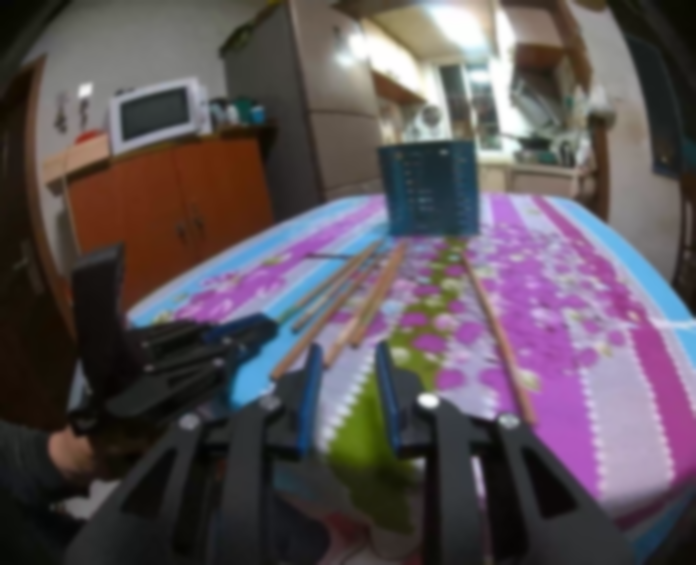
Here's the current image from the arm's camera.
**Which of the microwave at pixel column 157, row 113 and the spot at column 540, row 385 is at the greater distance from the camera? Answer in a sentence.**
Comparing the microwave at pixel column 157, row 113 with the spot at column 540, row 385, the object at greater depth is the microwave at pixel column 157, row 113.

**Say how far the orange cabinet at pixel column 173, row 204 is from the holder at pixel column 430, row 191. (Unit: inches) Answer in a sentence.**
The distance separating the orange cabinet at pixel column 173, row 204 and the holder at pixel column 430, row 191 is roughly 33.1 inches.

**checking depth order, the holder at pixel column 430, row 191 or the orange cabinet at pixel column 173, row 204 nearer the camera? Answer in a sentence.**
The nearer to the camera, of the holder at pixel column 430, row 191 and the orange cabinet at pixel column 173, row 204, is the holder.

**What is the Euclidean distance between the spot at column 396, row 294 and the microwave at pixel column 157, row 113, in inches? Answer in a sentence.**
The actual distance between the spot at column 396, row 294 and the microwave at pixel column 157, row 113 is close to 39.5 inches.

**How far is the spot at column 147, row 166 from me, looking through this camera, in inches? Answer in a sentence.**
The picture puts the spot at column 147, row 166 at a depth of 24.8 inches.

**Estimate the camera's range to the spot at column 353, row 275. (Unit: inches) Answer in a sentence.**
The estimated depth of the spot at column 353, row 275 from the camera is 11.7 inches.

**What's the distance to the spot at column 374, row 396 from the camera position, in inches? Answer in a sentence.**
The spot at column 374, row 396 has a depth from the camera of 5.7 inches.

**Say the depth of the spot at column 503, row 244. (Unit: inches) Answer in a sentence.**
The range from the camera to the spot at column 503, row 244 is 12.2 inches.

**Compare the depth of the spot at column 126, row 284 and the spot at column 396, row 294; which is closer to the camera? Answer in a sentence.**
Of the spot at column 126, row 284 and the spot at column 396, row 294, nearest the camera position is the spot at column 396, row 294.

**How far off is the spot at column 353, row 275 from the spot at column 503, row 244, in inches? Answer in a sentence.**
The straight-line distance between the spot at column 503, row 244 and the spot at column 353, row 275 is 8.1 inches.

